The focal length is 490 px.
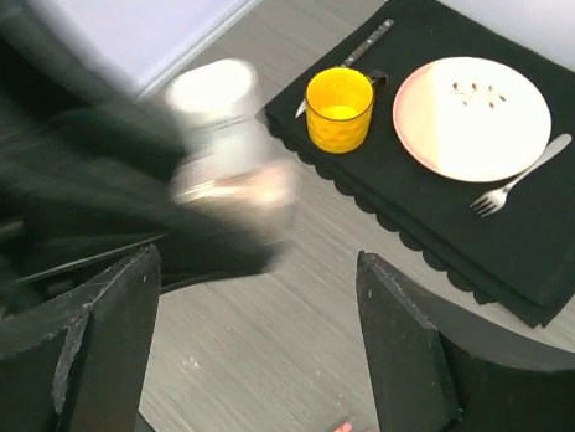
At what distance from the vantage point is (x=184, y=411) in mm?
557

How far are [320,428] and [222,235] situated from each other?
458mm

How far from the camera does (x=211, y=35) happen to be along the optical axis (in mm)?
797

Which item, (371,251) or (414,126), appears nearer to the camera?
(371,251)

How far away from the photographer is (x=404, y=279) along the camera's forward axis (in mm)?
117

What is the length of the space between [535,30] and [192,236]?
73.2 cm

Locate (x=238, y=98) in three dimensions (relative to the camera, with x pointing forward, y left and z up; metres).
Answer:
(0.123, 0.013, 0.030)

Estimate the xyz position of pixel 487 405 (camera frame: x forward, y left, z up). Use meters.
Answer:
(0.063, -0.026, -0.024)

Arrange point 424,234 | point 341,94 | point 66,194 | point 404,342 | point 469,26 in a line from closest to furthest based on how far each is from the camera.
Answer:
point 404,342 < point 66,194 < point 424,234 < point 341,94 < point 469,26

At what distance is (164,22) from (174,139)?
0.700 metres

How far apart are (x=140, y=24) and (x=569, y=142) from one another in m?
0.645

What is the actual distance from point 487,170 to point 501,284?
0.499 ft

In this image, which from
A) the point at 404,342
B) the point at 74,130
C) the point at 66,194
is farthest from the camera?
the point at 74,130

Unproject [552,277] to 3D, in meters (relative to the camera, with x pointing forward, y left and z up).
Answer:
(0.586, -0.312, -0.072)

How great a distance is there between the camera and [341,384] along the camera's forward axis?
560 millimetres

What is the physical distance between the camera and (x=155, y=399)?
565 millimetres

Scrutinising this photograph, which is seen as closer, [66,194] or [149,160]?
[66,194]

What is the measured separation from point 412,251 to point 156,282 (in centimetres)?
51.5

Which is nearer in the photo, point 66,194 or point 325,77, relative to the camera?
point 66,194

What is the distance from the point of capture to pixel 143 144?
159 mm

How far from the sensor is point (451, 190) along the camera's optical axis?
641 millimetres

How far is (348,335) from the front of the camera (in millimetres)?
581

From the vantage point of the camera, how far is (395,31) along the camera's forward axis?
76.1 centimetres
